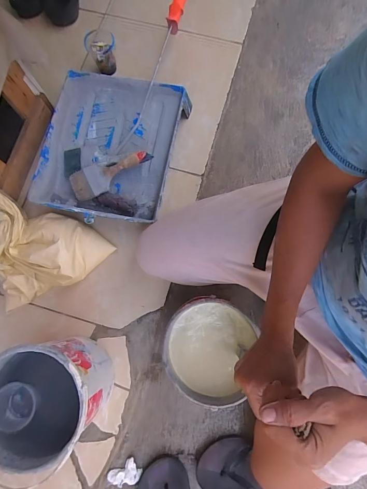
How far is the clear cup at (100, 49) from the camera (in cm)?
71.9
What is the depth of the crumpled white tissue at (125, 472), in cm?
62.8
